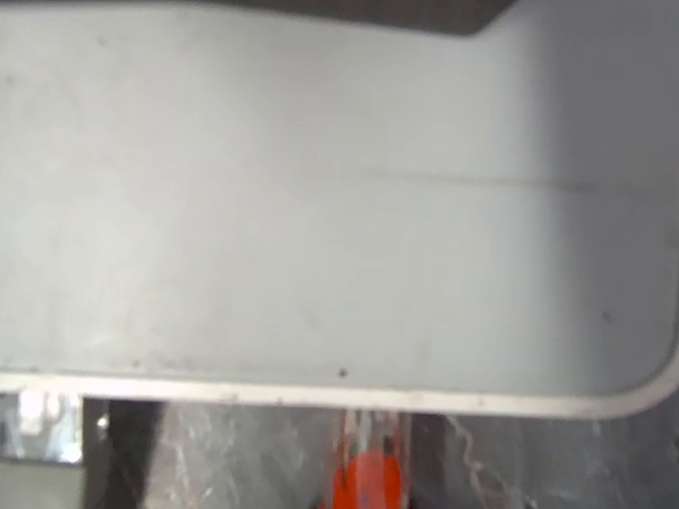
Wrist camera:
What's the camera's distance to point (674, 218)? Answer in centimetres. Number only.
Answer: 7.1
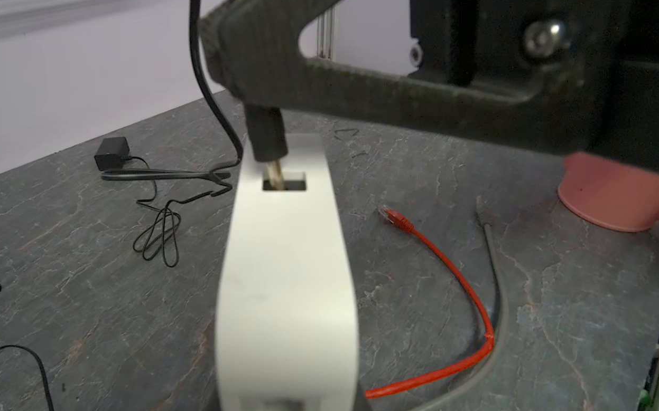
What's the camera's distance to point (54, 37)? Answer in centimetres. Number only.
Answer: 48.4
